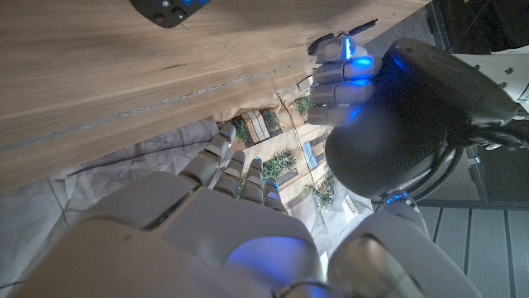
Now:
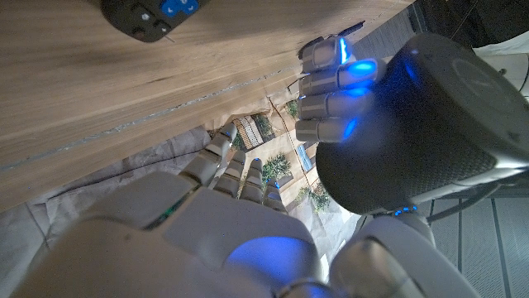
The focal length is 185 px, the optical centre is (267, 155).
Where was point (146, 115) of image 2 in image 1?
[160, 101]
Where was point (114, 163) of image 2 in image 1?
[127, 147]
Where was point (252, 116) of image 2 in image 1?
[260, 110]
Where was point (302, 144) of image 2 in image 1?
[308, 141]
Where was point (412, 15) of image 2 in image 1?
[430, 16]
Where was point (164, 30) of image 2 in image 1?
[180, 16]
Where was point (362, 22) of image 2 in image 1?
[374, 21]
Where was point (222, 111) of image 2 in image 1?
[232, 103]
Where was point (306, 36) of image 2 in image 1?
[316, 31]
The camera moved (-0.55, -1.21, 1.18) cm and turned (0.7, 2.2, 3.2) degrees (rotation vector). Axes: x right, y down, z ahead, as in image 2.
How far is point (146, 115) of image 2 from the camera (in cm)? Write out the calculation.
Match in image 1: (160, 101)
Lens distortion: small
Corrected for the turn = (160, 101) rotated by (-0.7, -2.2, -3.2) degrees = (148, 109)
Parallax in y = 109 − 115 = -6 px, too small to triangulate
Estimated depth ≈ 30.1 cm
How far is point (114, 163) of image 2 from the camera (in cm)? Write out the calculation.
Match in image 1: (127, 147)
Lens distortion: small
Corrected for the turn = (127, 147) rotated by (-0.7, -2.2, -3.2) degrees = (115, 157)
Parallax in y = 157 − 163 = -6 px, too small to triangulate
Estimated depth ≈ 47.6 cm
